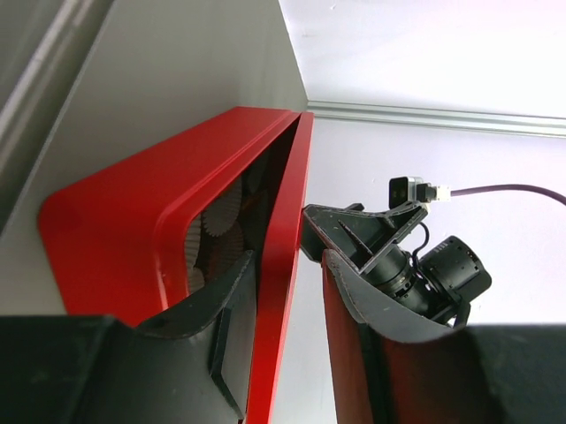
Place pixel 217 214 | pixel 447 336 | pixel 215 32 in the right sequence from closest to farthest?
pixel 447 336, pixel 217 214, pixel 215 32

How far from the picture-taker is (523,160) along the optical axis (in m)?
0.695

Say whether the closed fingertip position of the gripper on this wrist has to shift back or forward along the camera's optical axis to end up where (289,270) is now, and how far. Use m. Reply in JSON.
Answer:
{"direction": "back", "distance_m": 0.021}

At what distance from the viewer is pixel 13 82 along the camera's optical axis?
4.95 inches

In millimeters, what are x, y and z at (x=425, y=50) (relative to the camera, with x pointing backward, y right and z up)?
(-512, 207, 242)

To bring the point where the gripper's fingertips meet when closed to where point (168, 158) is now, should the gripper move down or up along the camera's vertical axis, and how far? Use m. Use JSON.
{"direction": "up", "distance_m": 0.049}

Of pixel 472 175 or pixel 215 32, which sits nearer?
pixel 215 32

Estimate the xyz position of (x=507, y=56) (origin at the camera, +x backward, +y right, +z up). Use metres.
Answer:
(-0.496, 0.319, 0.228)

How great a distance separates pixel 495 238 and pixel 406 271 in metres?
0.405

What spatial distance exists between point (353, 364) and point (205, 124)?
23.3 centimetres

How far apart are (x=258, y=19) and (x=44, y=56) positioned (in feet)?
0.936

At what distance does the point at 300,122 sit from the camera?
30.4 cm

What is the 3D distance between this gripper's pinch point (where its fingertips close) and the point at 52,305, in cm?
11.0

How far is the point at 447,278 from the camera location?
0.391 metres

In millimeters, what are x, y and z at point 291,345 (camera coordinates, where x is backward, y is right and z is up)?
(-738, 8, -286)

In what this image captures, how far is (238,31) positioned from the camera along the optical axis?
1.061ft

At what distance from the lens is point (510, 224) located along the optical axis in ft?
2.259

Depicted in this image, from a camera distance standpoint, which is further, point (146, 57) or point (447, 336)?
point (146, 57)

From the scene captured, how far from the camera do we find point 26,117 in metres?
0.132

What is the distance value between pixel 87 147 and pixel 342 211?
9.44 inches

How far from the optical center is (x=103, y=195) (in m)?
0.146

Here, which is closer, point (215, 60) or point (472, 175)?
point (215, 60)

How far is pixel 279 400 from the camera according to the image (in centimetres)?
73.6

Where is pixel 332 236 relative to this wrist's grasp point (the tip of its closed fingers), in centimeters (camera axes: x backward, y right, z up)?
(-19.3, 4.4, -0.4)

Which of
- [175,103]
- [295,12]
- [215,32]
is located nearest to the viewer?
[175,103]

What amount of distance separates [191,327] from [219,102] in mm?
266

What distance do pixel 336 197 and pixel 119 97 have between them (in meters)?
0.606
